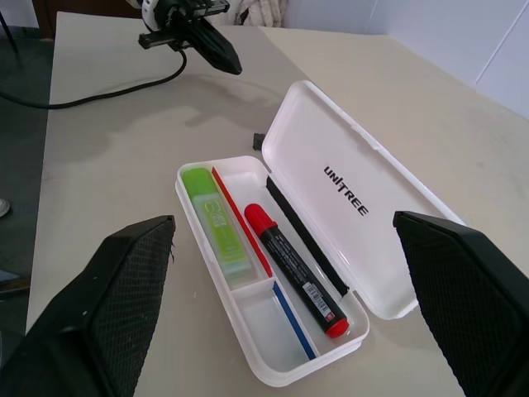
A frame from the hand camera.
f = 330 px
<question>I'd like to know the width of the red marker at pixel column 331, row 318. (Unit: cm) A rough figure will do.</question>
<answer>Looks like 2 cm.</answer>
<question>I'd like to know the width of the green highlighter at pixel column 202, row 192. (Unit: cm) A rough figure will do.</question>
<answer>Looks like 2 cm.</answer>
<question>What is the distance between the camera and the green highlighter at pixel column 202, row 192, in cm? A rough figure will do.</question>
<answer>It's 29 cm away.</answer>
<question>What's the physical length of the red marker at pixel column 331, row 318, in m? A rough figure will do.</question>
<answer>Estimated 0.13 m.</answer>
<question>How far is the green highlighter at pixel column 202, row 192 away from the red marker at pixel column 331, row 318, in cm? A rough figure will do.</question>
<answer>Best guess: 15 cm.</answer>
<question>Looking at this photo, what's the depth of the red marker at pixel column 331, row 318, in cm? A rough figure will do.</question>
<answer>It's 23 cm away.</answer>
